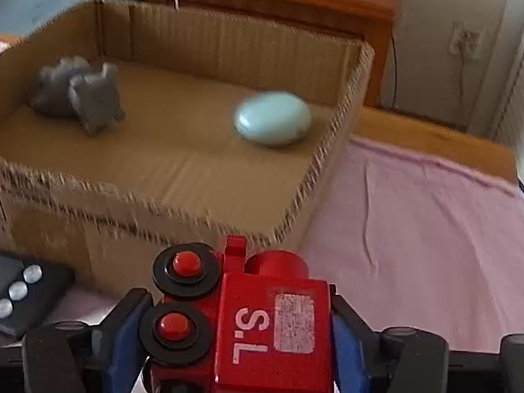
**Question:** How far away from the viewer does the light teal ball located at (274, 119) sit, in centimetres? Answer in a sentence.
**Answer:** From where the picture was taken, the light teal ball located at (274, 119) is about 38.9 cm away.

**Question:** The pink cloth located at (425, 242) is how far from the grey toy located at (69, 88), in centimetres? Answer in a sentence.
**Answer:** The actual distance between the grey toy located at (69, 88) and the pink cloth located at (425, 242) is close to 27.2 cm.

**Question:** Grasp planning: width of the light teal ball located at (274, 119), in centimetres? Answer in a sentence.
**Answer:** The real-world width of the light teal ball located at (274, 119) is close to 5.6 cm.

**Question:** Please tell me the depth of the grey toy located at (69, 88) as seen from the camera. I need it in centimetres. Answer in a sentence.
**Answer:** Along the camera's viewing axis, the grey toy located at (69, 88) is 38.4 cm out.

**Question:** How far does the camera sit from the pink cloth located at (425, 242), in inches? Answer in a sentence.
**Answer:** The pink cloth located at (425, 242) lies at roughly 13.7 in from the camera.

